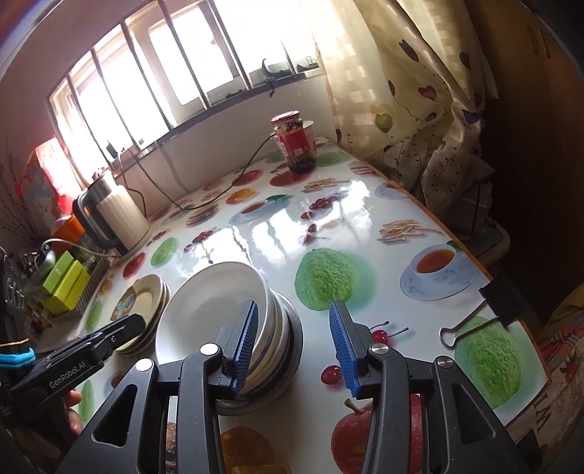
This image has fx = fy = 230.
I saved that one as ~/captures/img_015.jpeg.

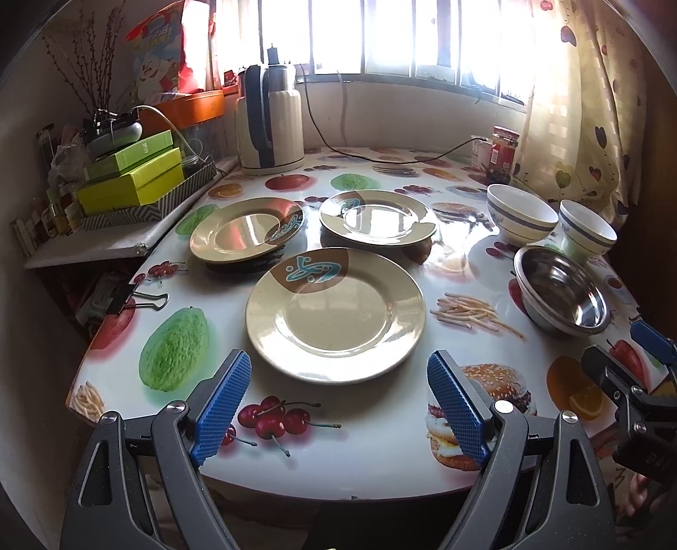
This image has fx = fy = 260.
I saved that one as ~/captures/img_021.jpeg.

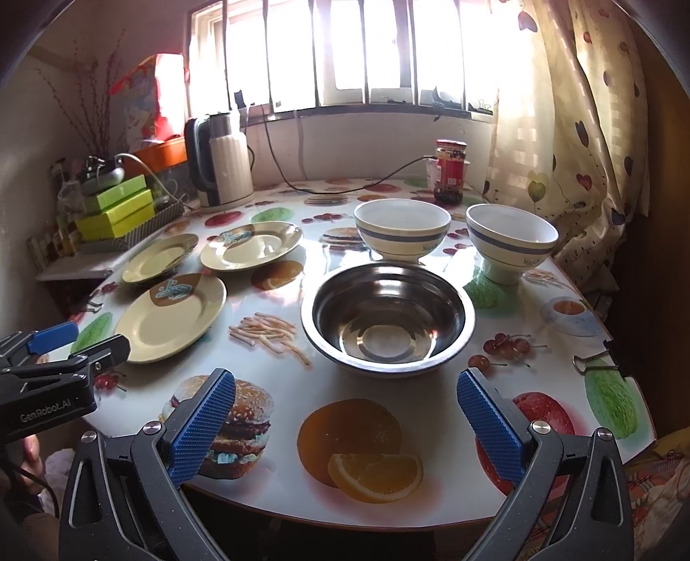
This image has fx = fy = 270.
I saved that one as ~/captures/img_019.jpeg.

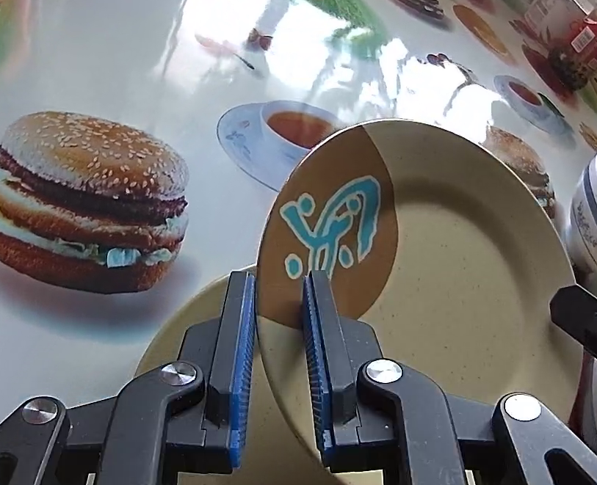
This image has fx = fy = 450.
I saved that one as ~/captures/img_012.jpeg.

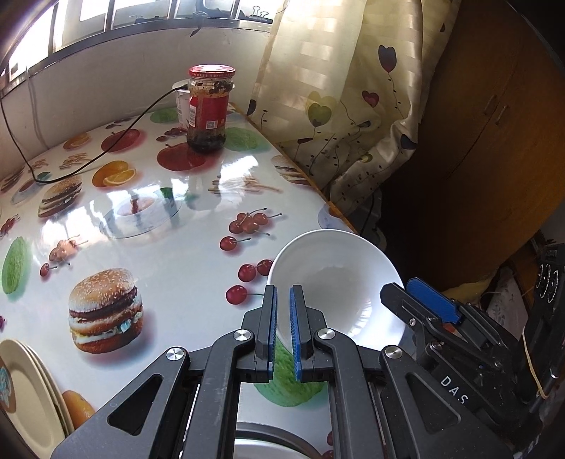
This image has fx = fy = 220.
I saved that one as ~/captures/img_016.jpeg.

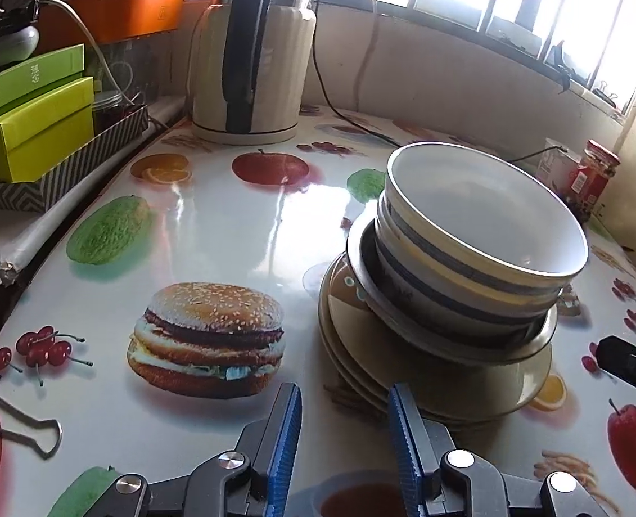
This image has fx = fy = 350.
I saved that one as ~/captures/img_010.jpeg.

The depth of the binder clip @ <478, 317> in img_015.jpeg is 14.8 cm.
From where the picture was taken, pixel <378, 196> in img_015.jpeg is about 32.3 cm away.
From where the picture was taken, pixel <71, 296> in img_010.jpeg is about 19.8 cm away.
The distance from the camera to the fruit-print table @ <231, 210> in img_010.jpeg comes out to 29.3 cm.
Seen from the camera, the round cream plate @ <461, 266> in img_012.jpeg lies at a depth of 17.1 cm.
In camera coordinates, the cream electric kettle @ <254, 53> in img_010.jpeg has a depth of 28.8 cm.
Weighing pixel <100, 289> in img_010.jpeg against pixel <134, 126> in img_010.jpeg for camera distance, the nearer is pixel <100, 289> in img_010.jpeg.
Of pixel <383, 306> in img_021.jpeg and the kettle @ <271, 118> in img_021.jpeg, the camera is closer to pixel <383, 306> in img_021.jpeg.
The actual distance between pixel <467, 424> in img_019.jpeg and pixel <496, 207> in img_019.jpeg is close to 26.5 cm.
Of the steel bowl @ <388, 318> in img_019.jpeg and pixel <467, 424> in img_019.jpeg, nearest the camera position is pixel <467, 424> in img_019.jpeg.
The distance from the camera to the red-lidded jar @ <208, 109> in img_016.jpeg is 25.4 cm.
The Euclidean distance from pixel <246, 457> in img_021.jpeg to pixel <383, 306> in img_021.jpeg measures 16.0 cm.
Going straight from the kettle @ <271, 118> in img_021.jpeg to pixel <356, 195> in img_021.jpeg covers 25.4 cm.
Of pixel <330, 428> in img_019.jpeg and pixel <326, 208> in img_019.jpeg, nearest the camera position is pixel <330, 428> in img_019.jpeg.
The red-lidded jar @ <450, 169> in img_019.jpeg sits 46.7 cm from the camera.
